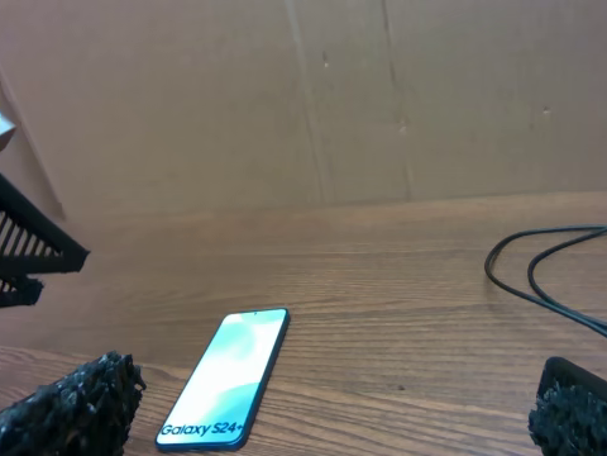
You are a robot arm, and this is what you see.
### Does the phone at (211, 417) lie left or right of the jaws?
Left.

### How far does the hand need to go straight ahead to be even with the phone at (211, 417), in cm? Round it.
16 cm.

